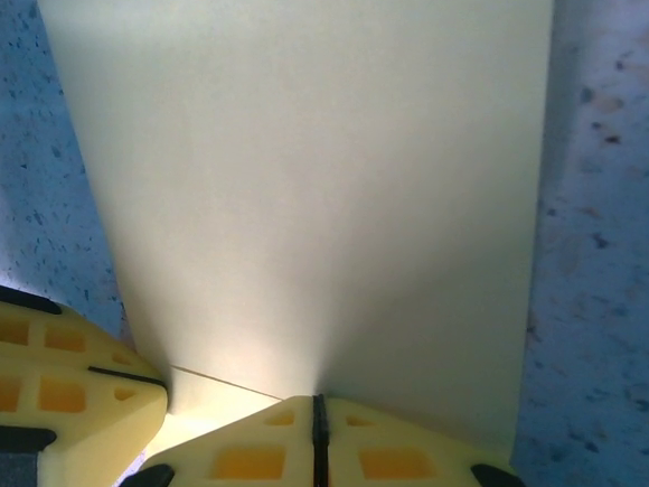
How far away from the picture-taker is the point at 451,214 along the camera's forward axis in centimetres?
6.8

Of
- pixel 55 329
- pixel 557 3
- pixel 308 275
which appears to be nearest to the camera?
pixel 557 3

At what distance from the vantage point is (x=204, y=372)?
0.110 m

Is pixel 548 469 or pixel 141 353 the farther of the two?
pixel 141 353

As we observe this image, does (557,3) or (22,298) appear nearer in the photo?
(557,3)

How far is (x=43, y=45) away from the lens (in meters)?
0.113

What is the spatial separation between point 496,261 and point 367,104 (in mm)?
32

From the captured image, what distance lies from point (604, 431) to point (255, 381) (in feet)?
0.224

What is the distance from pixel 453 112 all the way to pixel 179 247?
68 mm

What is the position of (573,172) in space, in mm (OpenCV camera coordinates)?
(34, -9, 60)

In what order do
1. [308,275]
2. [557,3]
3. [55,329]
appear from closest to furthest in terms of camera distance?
1. [557,3]
2. [308,275]
3. [55,329]

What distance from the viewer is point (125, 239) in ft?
0.371

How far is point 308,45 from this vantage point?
74mm

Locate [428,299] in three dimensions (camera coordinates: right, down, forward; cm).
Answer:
(1.7, 0.9, 7.4)

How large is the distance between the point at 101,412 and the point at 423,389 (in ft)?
0.235

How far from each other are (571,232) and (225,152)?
0.206 ft

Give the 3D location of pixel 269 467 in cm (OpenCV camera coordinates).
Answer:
(-0.9, 3.6, 6.9)

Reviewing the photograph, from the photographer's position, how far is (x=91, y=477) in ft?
0.313

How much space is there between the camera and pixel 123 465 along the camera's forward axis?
108 millimetres

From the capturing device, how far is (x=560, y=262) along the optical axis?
2.47 inches

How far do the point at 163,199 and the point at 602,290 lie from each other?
0.088 meters

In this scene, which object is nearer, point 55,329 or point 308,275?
point 308,275

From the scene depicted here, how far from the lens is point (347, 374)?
8.6 cm
